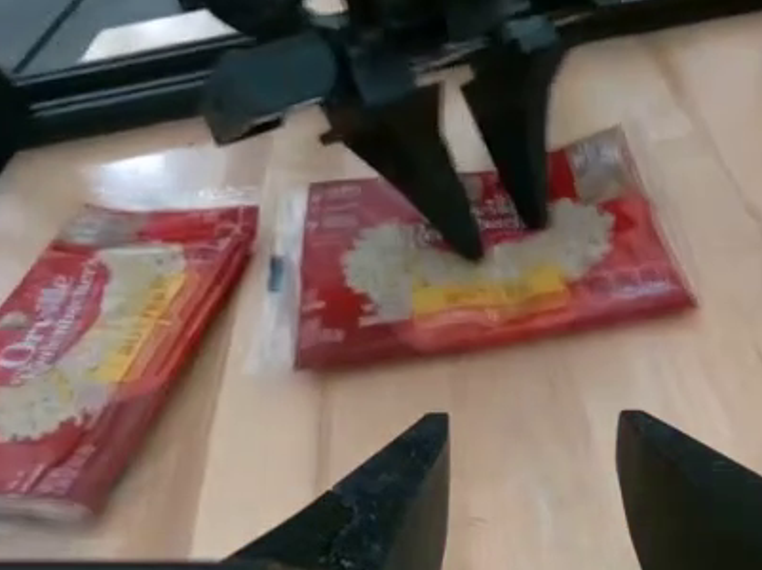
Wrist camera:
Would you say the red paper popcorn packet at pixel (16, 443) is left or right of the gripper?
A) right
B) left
B

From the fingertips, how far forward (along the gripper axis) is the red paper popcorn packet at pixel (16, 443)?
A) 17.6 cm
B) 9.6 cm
B

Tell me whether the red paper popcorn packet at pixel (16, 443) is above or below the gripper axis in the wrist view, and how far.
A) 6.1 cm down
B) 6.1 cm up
A

